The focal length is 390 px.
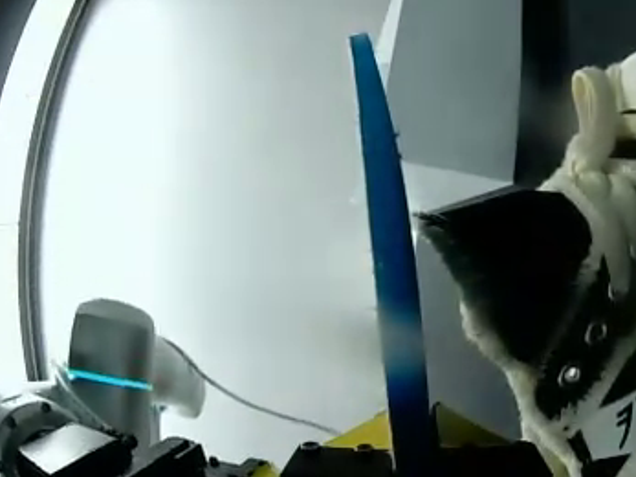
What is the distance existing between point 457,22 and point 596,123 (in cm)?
30.3

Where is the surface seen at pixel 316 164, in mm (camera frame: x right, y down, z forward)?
(-15, -311, 1621)

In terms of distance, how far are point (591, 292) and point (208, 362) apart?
1779 mm

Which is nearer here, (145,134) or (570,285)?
(570,285)

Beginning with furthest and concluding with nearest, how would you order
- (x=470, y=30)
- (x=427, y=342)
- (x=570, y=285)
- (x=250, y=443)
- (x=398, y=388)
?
(x=250, y=443) → (x=427, y=342) → (x=470, y=30) → (x=570, y=285) → (x=398, y=388)

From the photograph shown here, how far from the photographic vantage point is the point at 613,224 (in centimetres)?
10.4

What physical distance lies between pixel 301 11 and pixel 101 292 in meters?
1.600

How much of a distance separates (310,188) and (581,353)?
1550 millimetres

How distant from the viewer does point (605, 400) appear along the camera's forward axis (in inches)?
4.16

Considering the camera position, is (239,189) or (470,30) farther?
(239,189)

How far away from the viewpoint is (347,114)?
159.5 cm

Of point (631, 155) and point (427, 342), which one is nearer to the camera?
point (631, 155)

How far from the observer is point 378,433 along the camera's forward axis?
0.313 feet

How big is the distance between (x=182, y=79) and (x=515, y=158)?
1.679 m

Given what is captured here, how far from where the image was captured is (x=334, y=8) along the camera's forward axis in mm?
1550

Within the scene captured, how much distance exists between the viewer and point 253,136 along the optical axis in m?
1.627

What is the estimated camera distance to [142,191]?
168.0 centimetres

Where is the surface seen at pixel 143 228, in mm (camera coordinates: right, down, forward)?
(-825, -59, 1690)

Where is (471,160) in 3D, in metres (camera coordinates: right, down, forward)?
(0.145, -0.078, 0.348)

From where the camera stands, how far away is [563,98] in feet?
0.865

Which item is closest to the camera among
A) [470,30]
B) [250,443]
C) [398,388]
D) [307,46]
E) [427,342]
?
[398,388]

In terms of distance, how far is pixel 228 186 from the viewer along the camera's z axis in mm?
1651

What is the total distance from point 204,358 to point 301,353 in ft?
1.517
